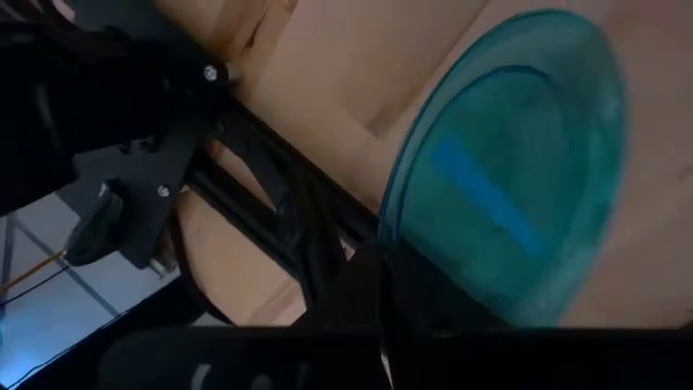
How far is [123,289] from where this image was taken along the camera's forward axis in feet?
5.96

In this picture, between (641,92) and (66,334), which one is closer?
(641,92)

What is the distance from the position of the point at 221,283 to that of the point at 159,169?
0.12 metres

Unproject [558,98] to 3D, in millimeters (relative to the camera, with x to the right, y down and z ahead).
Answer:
(95, -46, 158)

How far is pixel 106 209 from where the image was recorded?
299mm

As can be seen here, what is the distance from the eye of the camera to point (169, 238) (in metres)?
0.32

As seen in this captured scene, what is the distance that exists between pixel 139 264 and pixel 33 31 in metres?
0.22

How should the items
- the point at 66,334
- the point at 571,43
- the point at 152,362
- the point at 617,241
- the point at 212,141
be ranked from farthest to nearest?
the point at 66,334, the point at 212,141, the point at 617,241, the point at 571,43, the point at 152,362

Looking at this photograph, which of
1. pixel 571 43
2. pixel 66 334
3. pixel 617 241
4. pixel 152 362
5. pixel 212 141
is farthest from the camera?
pixel 66 334

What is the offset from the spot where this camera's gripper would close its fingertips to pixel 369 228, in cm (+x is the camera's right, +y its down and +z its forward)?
(0.4, 0.1, 12.9)

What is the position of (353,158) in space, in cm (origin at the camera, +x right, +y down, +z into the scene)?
(0.3, -2.7, 23.5)

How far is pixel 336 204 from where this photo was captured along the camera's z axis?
0.24m

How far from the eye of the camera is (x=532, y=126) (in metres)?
0.16

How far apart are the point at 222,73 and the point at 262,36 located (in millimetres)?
35

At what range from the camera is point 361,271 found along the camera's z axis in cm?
8.2

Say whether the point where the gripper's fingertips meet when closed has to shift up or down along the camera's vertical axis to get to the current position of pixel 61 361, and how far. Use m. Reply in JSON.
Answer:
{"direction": "down", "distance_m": 0.164}

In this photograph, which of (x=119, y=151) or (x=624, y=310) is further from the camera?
(x=119, y=151)

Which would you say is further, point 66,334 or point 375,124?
point 66,334

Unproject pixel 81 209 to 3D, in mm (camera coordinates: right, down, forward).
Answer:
(-248, 10, 323)

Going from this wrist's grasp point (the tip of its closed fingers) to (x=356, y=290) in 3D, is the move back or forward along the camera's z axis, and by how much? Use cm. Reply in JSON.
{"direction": "back", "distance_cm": 3.8}

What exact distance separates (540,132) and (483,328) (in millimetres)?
132

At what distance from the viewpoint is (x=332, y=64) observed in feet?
0.71

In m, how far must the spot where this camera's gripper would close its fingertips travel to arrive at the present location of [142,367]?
0.08

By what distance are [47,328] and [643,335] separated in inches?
124.12

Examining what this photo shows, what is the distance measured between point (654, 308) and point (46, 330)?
123.97 inches

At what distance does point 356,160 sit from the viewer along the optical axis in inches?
9.23

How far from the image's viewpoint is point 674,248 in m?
0.19
